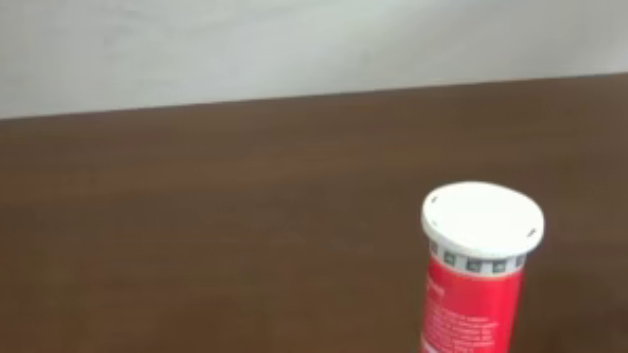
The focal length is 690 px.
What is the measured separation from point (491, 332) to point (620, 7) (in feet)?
1.704

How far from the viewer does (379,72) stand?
63.6 cm

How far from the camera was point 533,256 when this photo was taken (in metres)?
0.419

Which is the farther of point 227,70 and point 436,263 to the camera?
point 227,70

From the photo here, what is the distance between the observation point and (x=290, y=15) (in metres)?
0.597

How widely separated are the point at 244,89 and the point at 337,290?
28.3cm

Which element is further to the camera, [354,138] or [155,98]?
[155,98]

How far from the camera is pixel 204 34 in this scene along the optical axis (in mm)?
591

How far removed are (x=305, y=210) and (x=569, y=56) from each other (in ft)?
1.099

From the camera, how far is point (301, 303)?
0.380m

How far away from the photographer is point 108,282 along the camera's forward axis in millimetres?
395

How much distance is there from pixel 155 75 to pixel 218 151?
115 millimetres

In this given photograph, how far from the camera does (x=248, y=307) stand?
1.238ft

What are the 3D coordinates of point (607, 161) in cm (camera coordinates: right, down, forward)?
(21.0, -1.0, 52.2)

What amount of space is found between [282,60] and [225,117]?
0.074 metres

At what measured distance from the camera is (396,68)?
2.086ft

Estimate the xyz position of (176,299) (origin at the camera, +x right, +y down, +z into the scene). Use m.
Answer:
(-0.079, 0.069, 0.382)

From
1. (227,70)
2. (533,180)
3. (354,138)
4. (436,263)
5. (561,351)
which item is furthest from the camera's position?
(227,70)

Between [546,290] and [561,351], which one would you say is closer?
[561,351]

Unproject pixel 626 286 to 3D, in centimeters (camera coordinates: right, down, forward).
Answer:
(17.0, 6.1, 39.6)

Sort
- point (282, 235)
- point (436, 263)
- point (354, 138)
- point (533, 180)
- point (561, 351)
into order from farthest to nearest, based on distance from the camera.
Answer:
point (354, 138) > point (533, 180) > point (282, 235) > point (561, 351) > point (436, 263)

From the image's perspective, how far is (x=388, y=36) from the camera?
2.034 ft
